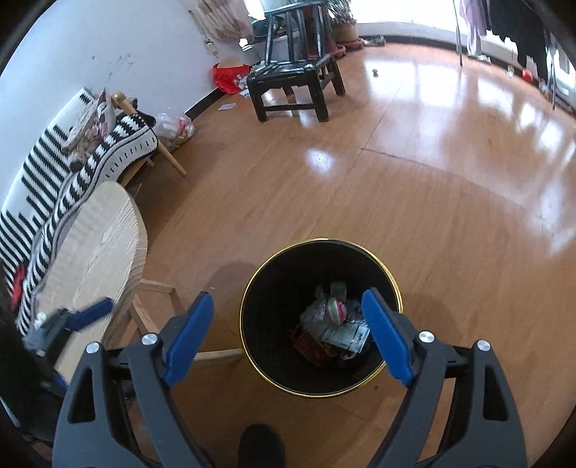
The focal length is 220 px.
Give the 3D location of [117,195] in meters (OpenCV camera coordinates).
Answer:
(-0.321, -0.075, 0.319)

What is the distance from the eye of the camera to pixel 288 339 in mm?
458

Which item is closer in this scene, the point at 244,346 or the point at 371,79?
the point at 244,346

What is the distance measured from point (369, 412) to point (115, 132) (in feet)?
4.521

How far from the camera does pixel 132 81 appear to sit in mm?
1044

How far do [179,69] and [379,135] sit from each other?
1723 millimetres

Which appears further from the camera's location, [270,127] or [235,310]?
[270,127]

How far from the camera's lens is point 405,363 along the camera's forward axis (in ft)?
0.200

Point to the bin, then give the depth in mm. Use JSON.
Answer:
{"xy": [320, 317], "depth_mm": 456}

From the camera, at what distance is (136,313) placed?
423 millimetres

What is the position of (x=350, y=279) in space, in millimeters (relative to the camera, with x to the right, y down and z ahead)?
(121, 85, 414)

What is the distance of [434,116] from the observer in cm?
78.8

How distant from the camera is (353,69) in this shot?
1.291 metres

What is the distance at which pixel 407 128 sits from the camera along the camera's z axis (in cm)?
78.9

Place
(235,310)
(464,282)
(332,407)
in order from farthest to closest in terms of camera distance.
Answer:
(235,310), (464,282), (332,407)

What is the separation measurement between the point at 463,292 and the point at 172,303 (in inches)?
36.68

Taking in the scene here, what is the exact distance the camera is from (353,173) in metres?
0.745

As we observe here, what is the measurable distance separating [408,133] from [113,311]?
1.060 meters
